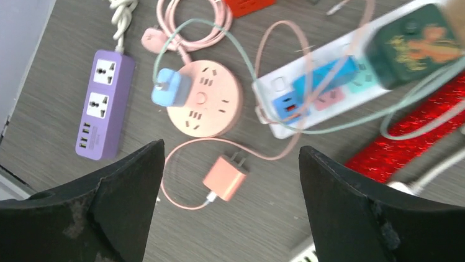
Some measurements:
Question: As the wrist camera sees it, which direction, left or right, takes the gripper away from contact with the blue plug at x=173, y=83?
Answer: Right.

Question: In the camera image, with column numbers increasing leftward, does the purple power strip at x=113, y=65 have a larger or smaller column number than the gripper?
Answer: Larger.

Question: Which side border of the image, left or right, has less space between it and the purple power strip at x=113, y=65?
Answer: Left.

